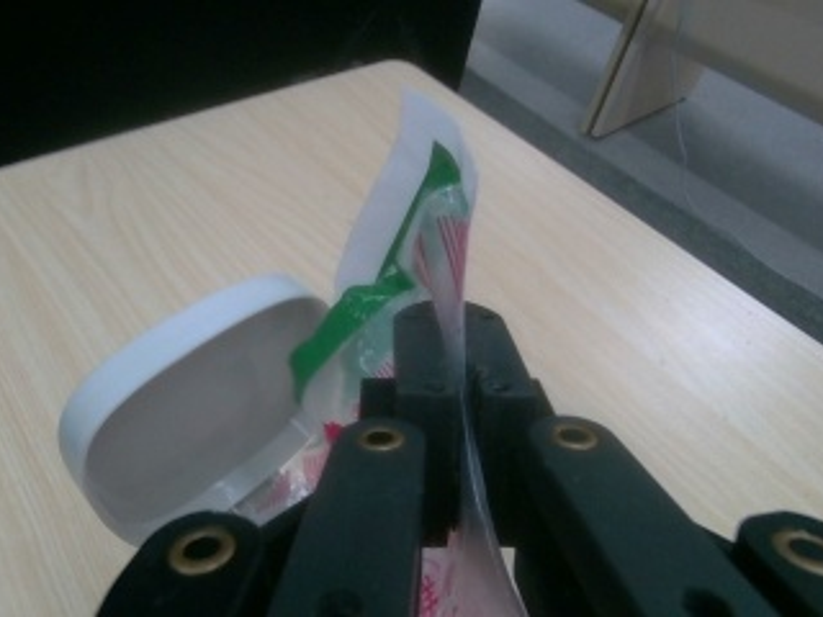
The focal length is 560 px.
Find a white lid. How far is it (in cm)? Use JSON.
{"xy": [183, 425], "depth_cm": 13.8}
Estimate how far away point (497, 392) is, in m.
0.079
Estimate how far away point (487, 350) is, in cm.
9.1
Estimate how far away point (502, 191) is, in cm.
46.4
